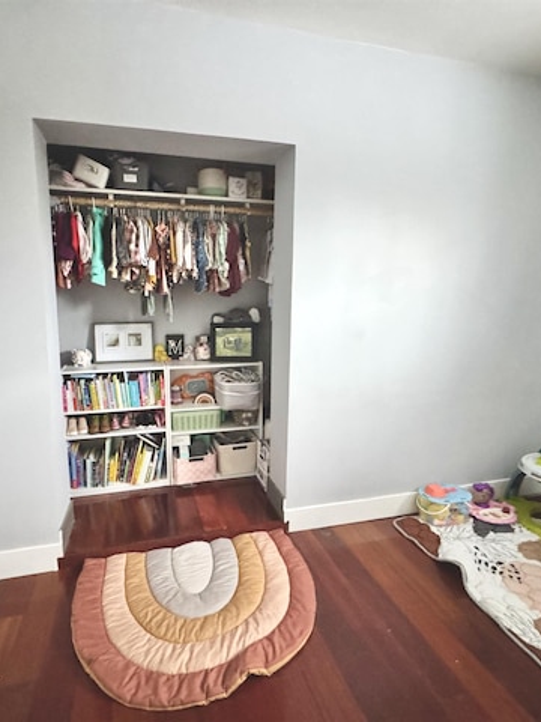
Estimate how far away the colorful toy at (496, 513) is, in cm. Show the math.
Edges: (469, 511), (516, 514)
Real span ~ 27.9 cm
Span in the image = sqrt((516 - 469)**2 + (514 - 511)**2) = 47 px
Focal length ~ 380 px
Depth = focal length * real span / span in the image = 380 * 27.9 / 47 = 225.6 cm
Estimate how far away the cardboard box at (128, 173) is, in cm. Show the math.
Edges: (111, 174), (148, 174)
Real span ~ 21.0 cm
Span in the image = 148 - 111 = 37 px
Depth = focal length * real span / span in the image = 380 * 21.0 / 37 = 215.7 cm
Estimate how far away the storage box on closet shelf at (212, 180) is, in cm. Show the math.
Edges: (197, 182), (227, 182)
Real span ~ 18.3 cm
Span in the image = 227 - 197 = 30 px
Depth = focal length * real span / span in the image = 380 * 18.3 / 30 = 231.8 cm
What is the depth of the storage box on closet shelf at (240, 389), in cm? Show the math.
Edges: (213, 389), (261, 389)
Real span ~ 30.8 cm
Span in the image = 261 - 213 = 48 px
Depth = focal length * real span / span in the image = 380 * 30.8 / 48 = 243.8 cm
